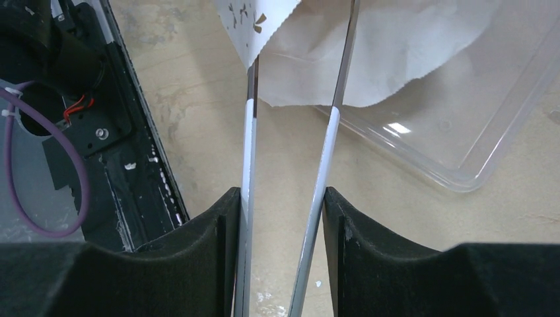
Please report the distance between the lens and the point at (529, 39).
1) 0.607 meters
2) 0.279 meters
2
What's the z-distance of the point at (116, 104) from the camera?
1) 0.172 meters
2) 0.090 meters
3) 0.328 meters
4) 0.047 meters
3
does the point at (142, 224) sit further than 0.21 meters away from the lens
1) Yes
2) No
1
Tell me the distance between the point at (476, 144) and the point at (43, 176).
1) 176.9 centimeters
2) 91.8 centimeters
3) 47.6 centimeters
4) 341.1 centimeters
3
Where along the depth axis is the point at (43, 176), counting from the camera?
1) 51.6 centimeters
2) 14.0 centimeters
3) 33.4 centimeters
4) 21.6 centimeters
3
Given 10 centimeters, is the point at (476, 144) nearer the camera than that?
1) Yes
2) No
2
